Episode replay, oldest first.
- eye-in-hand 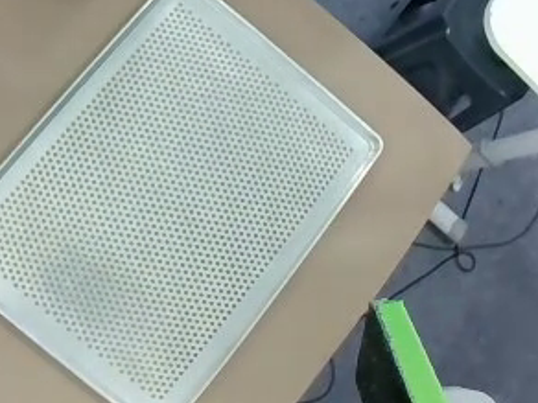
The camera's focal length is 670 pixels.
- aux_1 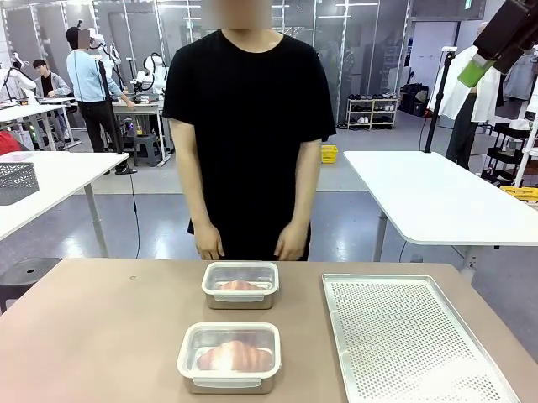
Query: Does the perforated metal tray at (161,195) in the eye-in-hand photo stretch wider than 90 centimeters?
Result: Nope.
